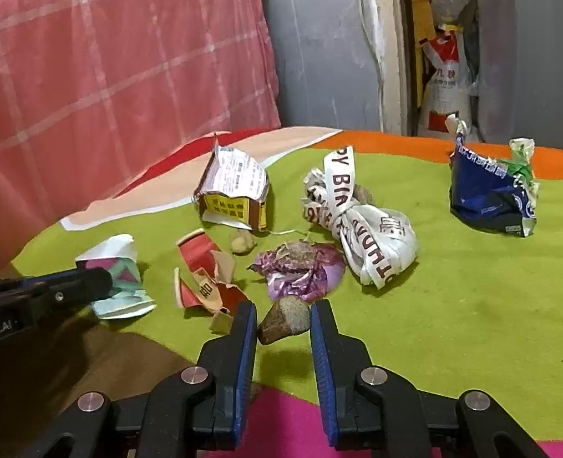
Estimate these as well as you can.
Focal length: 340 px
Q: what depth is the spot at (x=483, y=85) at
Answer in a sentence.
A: The distance from the camera to the spot at (x=483, y=85) is 114.4 centimetres.
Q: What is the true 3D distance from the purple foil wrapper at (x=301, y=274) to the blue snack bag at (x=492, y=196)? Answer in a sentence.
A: As the crow flies, the purple foil wrapper at (x=301, y=274) to the blue snack bag at (x=492, y=196) is 12.3 centimetres.
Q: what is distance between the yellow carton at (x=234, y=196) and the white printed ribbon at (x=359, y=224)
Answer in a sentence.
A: The vector from the yellow carton at (x=234, y=196) to the white printed ribbon at (x=359, y=224) has a length of 9.0 centimetres.
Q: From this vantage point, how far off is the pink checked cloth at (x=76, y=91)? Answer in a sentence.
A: The range from the camera to the pink checked cloth at (x=76, y=91) is 27.2 centimetres.
